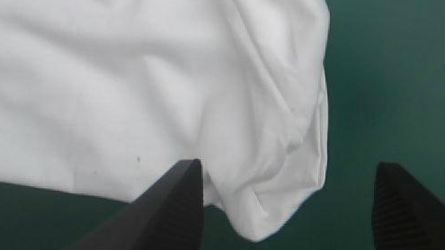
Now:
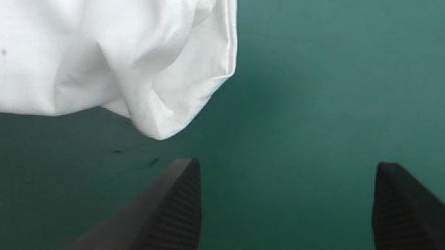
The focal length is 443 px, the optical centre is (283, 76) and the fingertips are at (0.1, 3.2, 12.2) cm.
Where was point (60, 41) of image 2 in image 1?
[182, 151]
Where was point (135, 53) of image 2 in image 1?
[235, 185]
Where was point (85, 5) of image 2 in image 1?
[202, 125]
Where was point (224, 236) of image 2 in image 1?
out of view
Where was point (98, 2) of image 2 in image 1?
[211, 126]
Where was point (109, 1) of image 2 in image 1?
[219, 127]
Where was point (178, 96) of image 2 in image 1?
[274, 201]
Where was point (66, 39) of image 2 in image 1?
[187, 150]
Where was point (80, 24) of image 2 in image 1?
[198, 141]
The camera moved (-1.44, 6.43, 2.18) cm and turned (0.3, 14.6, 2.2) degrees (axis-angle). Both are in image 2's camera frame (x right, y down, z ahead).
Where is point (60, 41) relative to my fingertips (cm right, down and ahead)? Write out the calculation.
Same point in image 1: (182, 151)
Lens distortion: small
With the camera's turn undone = (182, 151) rotated by (-0.3, -14.6, -2.2) degrees = (56, 167)
Disparity in y = 167 - 41 = 126 px
Pixels from centre = 167 - 76 = 91 px
Depth = (focal length × move down - pixels from centre × move ahead) / disparity = (443 × 6.43 - 91 × 2.18) / 126 = (2848.49 - 198.38) / 126 = 2650.11 / 126 = 21.0 cm
Right of the camera ≈ -10.4 cm
Down from the camera ≈ -1.6 cm
From the fingertips = (right, down, depth) - fingertips = (-10.4, -1.6, 21.0) - (0.1, 3.2, 12.2) = (-10.5, -4.8, 8.8) cm
Between the fingers? no
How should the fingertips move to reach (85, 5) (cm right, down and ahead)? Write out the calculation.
Same point in image 1: (202, 125)
Lens distortion: small
With the camera's turn undone = (202, 125) rotated by (-0.3, -14.6, -2.2) degrees = (79, 137)
Disparity in y = 137 - 5 = 132 px
Pixels from centre = 137 - 76 = 61 px
Depth = (focal length × move down - pixels from centre × move ahead) / disparity = (443 × 6.43 - 61 × 2.18) / 132 = (2848.49 - 132.98) / 132 = 2715.51 / 132 = 20.6 cm
Right of the camera = (x - centre x) × depth / focal length = (85 - 283) × 20.6 / 443 = -9.2 cm
Down from the camera = (y - centre y) × depth / focal length = (5 - 76) × 20.6 / 443 = -3.3 cm
From the fingertips = (right, down, depth) - fingertips = (-9.2, -3.3, 20.6) - (0.1, 3.2, 12.2) = (-9.3, -6.5, 8.4) cm
Between the fingers? no
